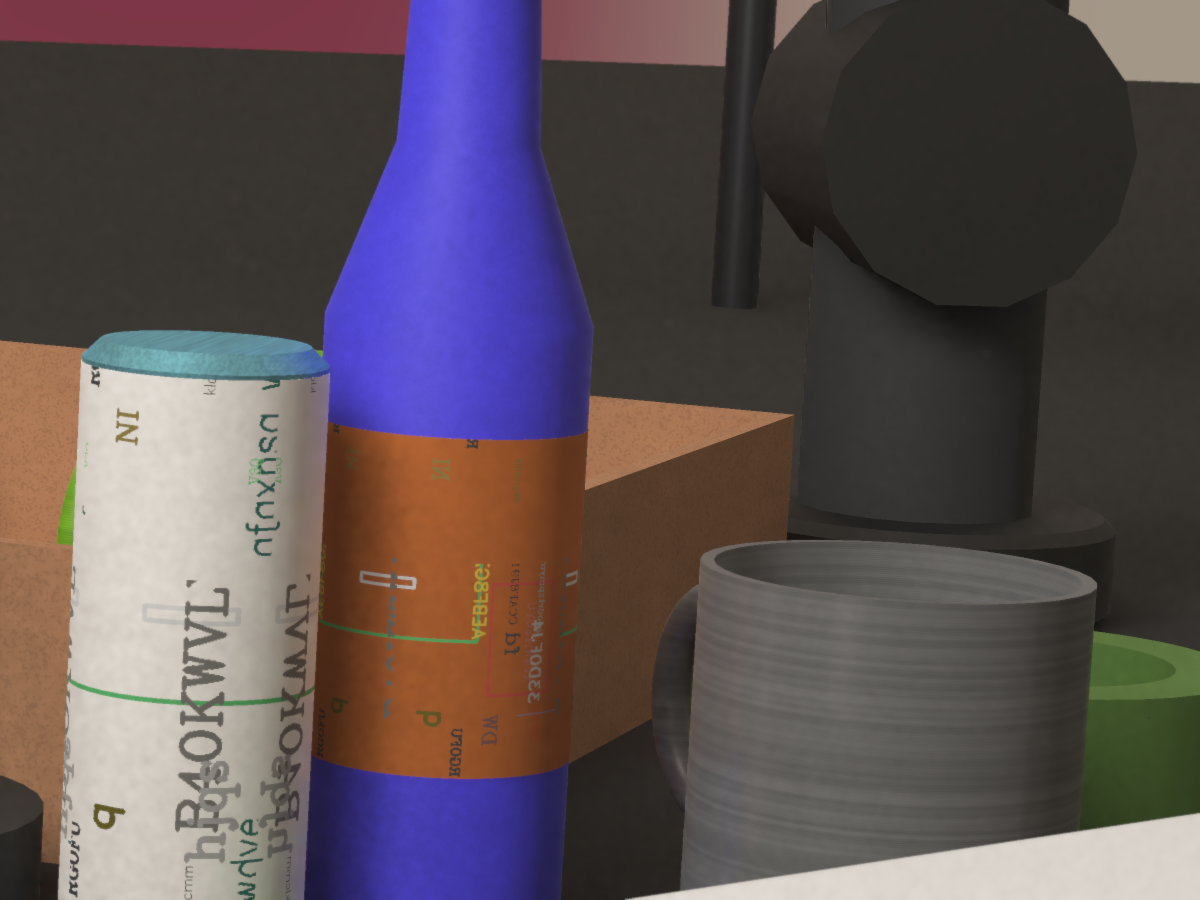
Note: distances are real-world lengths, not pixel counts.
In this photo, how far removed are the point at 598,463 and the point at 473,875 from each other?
44.4cm

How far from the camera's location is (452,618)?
0.950 metres

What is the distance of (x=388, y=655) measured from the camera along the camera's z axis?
37.50 inches

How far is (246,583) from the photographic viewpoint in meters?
0.914

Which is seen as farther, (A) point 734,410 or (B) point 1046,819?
(A) point 734,410

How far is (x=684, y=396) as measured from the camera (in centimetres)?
208.4

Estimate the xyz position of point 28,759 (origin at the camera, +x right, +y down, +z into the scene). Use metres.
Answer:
(-0.135, 0.073, 1.027)

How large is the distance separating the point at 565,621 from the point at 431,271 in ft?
0.279

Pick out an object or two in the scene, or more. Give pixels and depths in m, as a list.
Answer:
- mug (870, 704): 0.928 m

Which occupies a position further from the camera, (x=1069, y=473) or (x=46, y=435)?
(x=1069, y=473)

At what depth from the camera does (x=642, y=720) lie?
1.246m

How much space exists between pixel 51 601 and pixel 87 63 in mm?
4364

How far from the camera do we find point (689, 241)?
3.051 meters

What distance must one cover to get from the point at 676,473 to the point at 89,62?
4.181 meters

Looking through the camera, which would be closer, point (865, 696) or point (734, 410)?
point (865, 696)

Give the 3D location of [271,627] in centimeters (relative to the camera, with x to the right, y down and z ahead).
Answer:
(-6.9, 3.7, 91.9)

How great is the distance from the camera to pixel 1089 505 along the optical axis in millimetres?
1775

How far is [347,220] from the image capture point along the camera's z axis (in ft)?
10.044
